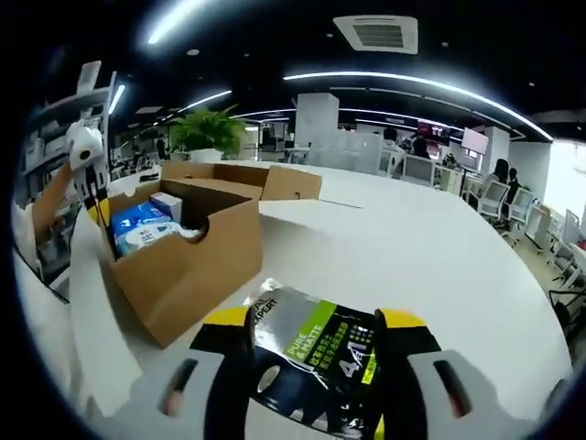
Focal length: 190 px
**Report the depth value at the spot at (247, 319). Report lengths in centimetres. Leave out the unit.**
8.9

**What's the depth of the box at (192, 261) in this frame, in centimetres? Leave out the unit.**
13.0

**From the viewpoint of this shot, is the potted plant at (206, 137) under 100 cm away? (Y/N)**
Y

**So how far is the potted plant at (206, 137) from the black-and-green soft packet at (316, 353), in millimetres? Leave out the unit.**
824

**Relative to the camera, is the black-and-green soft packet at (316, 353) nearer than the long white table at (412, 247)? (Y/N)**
Y

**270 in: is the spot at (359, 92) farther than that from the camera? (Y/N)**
N

